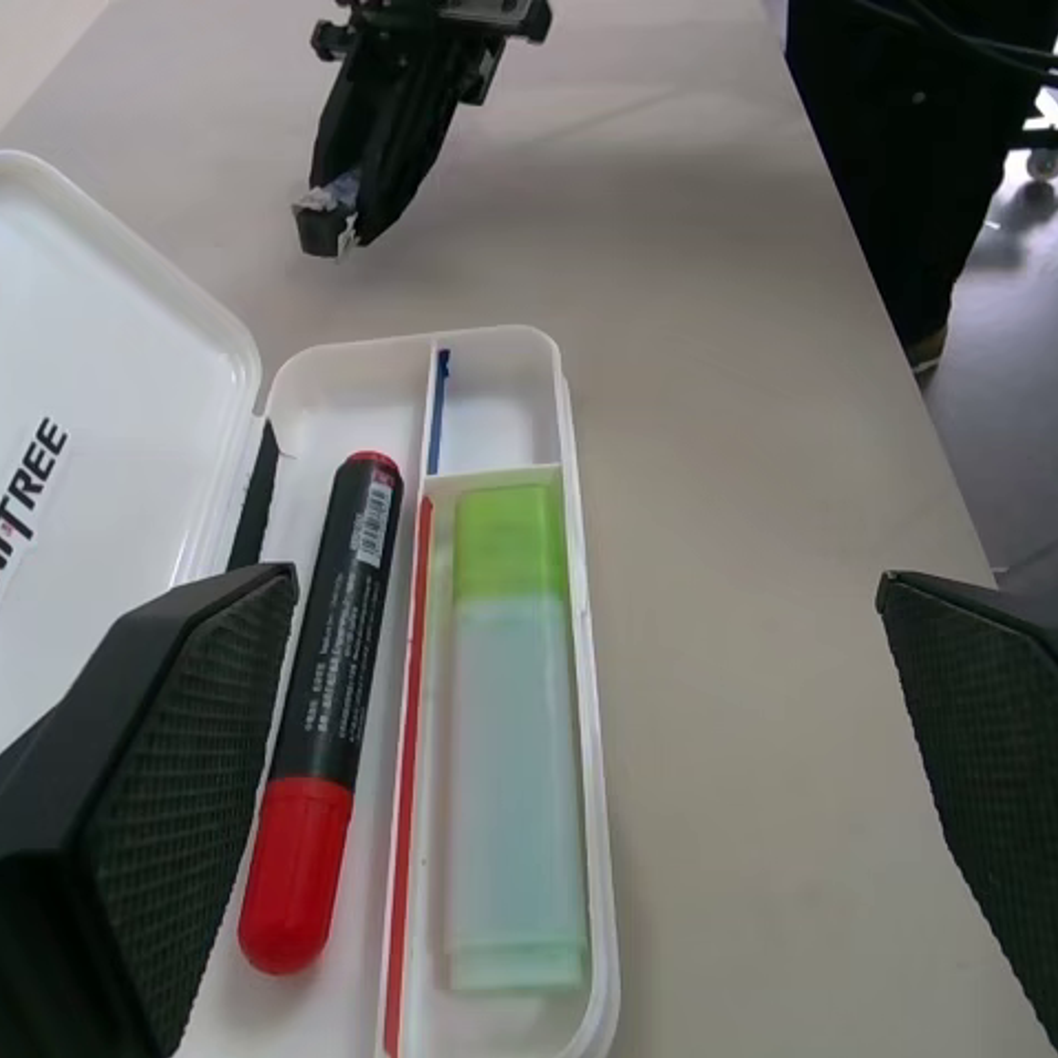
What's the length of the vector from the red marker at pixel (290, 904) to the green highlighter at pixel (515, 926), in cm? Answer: 4.1 centimetres
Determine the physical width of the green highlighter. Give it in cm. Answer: 2.6 centimetres
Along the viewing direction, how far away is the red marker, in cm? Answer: 15.5 centimetres
